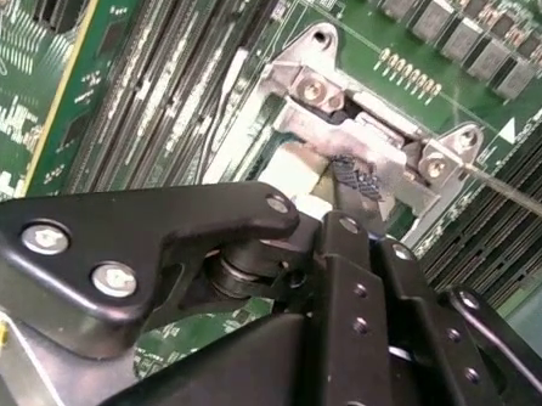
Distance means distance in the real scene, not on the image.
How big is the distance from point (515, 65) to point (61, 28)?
0.127m

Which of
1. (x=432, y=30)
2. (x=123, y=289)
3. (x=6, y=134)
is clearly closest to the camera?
(x=123, y=289)

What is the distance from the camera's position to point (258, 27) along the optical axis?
0.463 feet

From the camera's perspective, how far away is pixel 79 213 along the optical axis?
80mm

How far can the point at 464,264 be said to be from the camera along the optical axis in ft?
0.558

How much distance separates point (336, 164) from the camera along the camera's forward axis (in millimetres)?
151

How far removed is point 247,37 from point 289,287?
0.074 meters

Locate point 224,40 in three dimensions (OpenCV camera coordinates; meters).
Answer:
(-0.013, -0.047, 0.143)

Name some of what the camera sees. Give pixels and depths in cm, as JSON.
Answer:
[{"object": "cpu", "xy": [295, 168], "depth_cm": 15.2}]

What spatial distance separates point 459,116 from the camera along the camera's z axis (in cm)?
14.8

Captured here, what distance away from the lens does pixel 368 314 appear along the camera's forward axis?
0.085 m

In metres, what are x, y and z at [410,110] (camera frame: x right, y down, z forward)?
(0.043, -0.029, 0.148)

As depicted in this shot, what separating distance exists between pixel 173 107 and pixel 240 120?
0.82 inches

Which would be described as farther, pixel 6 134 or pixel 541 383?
pixel 6 134

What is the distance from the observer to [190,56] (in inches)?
5.73

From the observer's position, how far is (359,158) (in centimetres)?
15.1

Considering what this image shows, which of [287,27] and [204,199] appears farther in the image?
[287,27]

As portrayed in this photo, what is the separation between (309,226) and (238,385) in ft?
0.201
